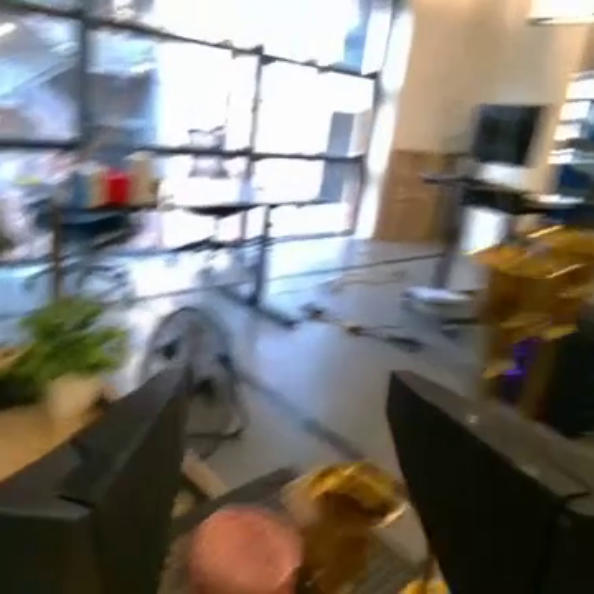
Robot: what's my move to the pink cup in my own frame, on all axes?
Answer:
Left: 1.5 cm, down: 18.9 cm and forward: 13.7 cm.
